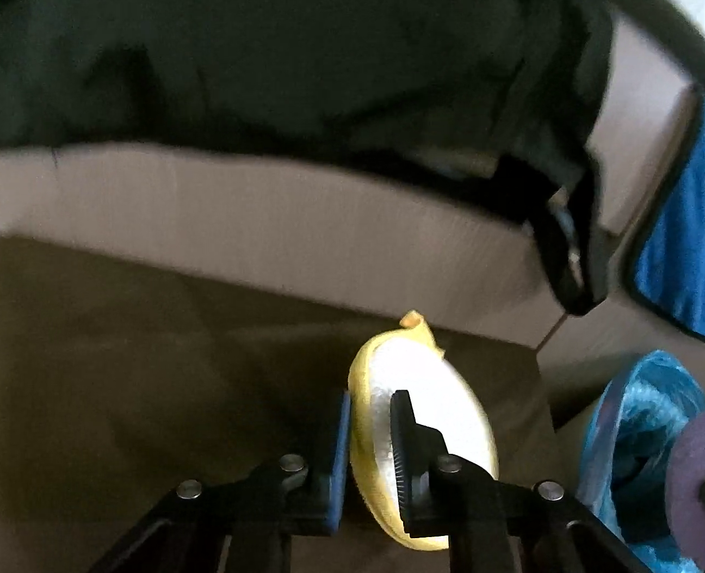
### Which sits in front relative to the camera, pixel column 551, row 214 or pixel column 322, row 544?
pixel column 322, row 544

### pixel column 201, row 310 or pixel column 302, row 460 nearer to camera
pixel column 302, row 460

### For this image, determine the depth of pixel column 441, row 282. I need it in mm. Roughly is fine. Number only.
228

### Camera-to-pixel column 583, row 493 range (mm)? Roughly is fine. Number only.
154

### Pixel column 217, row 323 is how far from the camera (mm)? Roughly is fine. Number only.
209

